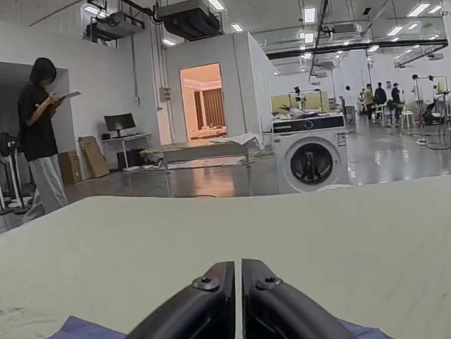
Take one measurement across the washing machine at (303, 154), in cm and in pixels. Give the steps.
Physical size ≈ 58.6 cm
Endpoints: (275, 158), (346, 150)
Size in the image = √((346 − 275)² + (158 − 150)²) = 71 px
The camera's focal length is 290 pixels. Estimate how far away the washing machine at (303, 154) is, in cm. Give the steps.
Distance = focal length × physical size / size in the image = 290 × 58.6 / 71 = 239.4 cm
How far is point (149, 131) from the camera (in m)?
7.136
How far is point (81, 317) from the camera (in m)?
0.456
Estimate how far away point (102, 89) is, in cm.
621.6
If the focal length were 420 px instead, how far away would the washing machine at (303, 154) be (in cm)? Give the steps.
Distance = focal length × physical size / size in the image = 420 × 58.6 / 71 = 346.6 cm
